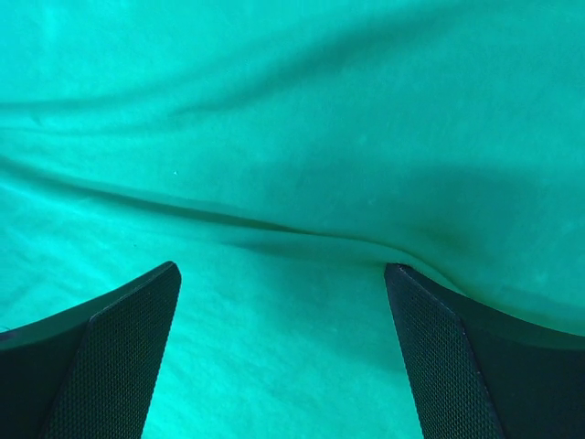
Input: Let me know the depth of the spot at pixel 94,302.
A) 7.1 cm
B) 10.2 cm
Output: B
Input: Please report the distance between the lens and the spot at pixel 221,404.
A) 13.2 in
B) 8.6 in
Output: B
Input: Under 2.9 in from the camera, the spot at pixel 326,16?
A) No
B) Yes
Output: A
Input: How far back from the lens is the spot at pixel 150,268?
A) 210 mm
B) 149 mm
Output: A
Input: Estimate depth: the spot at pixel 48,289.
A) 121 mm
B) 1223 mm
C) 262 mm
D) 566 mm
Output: C
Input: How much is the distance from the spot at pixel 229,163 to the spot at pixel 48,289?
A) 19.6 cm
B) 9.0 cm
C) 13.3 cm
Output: A
